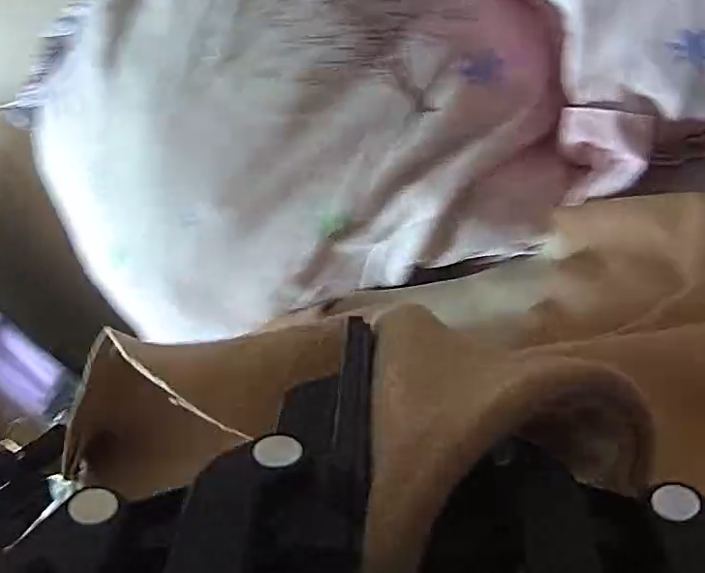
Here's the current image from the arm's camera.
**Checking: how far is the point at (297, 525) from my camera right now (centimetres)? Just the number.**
7.7

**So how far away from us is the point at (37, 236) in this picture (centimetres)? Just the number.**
88.9

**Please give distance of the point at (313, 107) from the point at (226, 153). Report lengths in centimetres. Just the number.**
7.2

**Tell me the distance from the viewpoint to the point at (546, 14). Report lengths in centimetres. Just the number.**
28.6

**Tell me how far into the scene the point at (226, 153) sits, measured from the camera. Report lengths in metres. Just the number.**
0.368

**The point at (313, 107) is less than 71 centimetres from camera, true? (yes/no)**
Yes.

